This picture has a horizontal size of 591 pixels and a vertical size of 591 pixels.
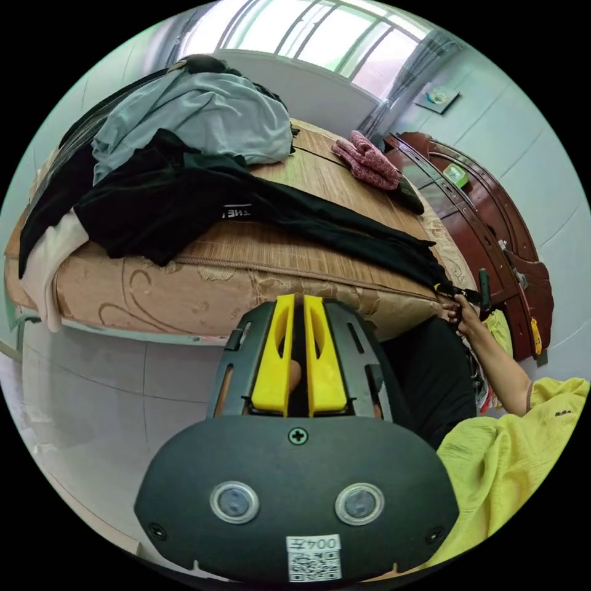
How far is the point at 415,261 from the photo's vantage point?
52.3cm

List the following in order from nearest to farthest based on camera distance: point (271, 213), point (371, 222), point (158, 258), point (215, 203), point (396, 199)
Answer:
point (158, 258)
point (215, 203)
point (271, 213)
point (371, 222)
point (396, 199)

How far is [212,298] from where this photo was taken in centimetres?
26.8

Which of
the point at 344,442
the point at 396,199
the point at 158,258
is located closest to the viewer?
the point at 344,442

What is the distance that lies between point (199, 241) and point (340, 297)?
29.1cm

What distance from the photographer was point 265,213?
0.328 m

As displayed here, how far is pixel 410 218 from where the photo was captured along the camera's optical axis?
0.817 meters

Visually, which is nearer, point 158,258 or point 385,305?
point 158,258

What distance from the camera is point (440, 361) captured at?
364mm

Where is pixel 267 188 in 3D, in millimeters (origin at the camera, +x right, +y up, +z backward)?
(-62, 235, -315)

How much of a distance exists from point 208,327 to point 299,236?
0.870 feet

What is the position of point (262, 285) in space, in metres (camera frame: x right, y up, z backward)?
(-0.059, 0.026, -0.292)

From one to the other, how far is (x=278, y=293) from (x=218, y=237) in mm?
152

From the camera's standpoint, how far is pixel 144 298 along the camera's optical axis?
0.227m

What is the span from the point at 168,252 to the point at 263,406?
0.896ft

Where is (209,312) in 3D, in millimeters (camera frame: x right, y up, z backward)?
(-152, -20, -276)

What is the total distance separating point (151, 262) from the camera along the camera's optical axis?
218 mm

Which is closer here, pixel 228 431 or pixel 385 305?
pixel 228 431

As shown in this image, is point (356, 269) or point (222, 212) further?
point (356, 269)

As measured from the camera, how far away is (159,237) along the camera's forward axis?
0.692 ft

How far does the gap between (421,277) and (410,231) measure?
1.170 ft

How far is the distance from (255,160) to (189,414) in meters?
0.958

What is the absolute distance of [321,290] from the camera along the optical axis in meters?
0.330
